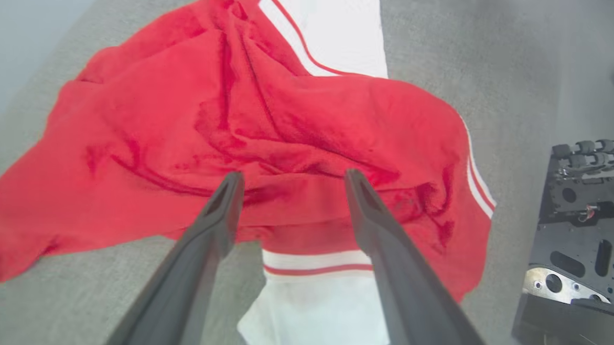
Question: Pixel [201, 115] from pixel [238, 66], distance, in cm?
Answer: 5.0

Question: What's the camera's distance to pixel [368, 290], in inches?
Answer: 6.8

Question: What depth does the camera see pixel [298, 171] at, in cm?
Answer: 18.4

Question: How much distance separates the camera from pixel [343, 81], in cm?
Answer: 19.0

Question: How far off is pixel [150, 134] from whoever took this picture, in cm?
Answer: 19.4

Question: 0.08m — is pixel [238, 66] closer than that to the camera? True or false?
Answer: false

